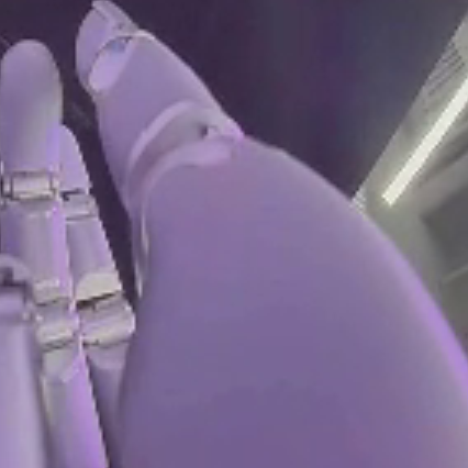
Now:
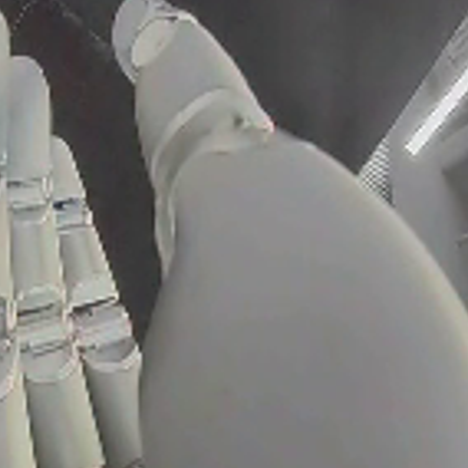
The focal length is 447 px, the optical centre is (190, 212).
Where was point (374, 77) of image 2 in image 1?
[345, 133]
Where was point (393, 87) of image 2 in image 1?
[365, 141]
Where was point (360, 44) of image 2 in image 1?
[331, 102]
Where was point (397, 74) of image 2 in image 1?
[368, 128]
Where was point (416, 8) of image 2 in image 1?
[385, 63]
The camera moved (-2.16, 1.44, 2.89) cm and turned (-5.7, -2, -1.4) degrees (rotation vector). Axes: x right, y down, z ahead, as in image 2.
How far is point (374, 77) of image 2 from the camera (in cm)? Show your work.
In image 1: (345, 133)
Lens distortion: too large to triangulate
Depth by eye: about 127.8 cm
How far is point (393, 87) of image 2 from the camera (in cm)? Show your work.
In image 1: (365, 141)
Lens distortion: too large to triangulate
Depth by eye: about 130.6 cm
